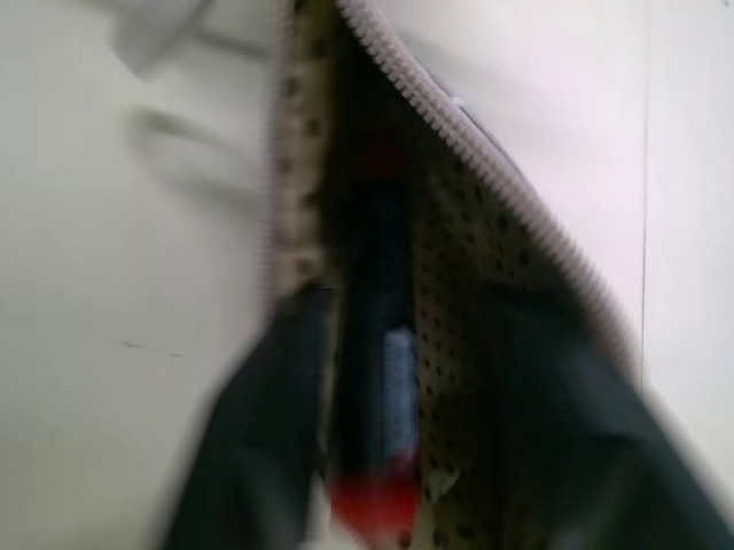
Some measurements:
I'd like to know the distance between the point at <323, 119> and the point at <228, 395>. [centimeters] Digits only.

5.6

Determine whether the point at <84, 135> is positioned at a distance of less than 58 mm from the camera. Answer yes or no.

no

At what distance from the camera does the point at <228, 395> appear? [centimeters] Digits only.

6.5

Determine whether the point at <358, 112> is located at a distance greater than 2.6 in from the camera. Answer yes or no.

yes

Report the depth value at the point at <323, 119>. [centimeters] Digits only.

9.0

